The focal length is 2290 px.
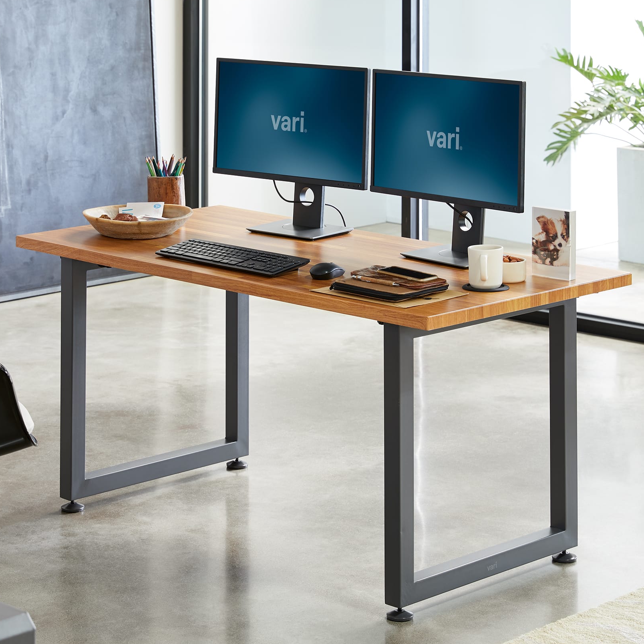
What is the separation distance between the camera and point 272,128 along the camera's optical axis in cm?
679

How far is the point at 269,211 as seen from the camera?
13.4m

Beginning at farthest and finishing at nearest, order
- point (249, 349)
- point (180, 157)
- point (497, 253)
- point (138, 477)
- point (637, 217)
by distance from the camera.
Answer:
1. point (180, 157)
2. point (637, 217)
3. point (249, 349)
4. point (138, 477)
5. point (497, 253)

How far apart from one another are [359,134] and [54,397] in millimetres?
2654

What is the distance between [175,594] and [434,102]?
147 centimetres

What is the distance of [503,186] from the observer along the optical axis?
18.9 ft

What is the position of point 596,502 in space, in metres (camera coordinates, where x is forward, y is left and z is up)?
(6.66, -0.80, -0.53)

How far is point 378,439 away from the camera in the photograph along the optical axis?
783 centimetres

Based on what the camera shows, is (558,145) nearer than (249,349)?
No

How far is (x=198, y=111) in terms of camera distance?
42.9 feet

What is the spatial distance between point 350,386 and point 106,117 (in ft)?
11.9

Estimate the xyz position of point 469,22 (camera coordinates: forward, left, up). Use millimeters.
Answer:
(10964, -705, 1436)

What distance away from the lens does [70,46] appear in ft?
38.6

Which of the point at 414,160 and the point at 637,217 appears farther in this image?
the point at 637,217

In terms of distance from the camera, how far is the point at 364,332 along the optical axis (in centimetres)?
1064

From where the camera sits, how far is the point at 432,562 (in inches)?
232

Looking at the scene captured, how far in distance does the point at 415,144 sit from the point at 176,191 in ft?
3.85

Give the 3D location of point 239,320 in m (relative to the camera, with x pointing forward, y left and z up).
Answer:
(7.10, 0.25, 0.01)

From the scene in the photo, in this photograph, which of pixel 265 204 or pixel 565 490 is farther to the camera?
pixel 265 204

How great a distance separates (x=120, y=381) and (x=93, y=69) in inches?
129

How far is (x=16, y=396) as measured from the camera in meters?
4.06

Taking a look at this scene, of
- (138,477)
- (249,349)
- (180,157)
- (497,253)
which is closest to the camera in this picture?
(497,253)

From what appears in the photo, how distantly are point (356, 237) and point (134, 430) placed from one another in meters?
1.68
